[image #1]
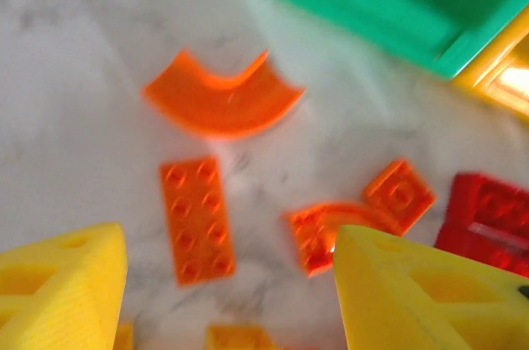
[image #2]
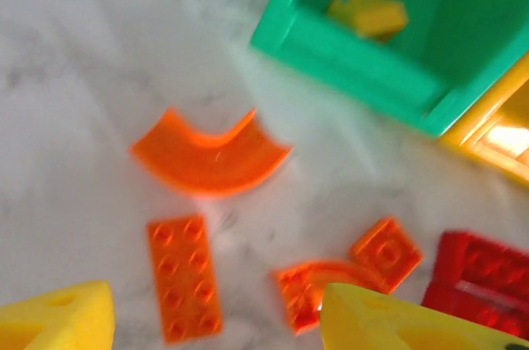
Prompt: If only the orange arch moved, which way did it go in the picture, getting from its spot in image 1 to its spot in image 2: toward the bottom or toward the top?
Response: toward the bottom

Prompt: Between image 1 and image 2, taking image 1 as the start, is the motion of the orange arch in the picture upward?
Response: no

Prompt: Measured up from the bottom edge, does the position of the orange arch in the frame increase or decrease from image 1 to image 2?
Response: decrease

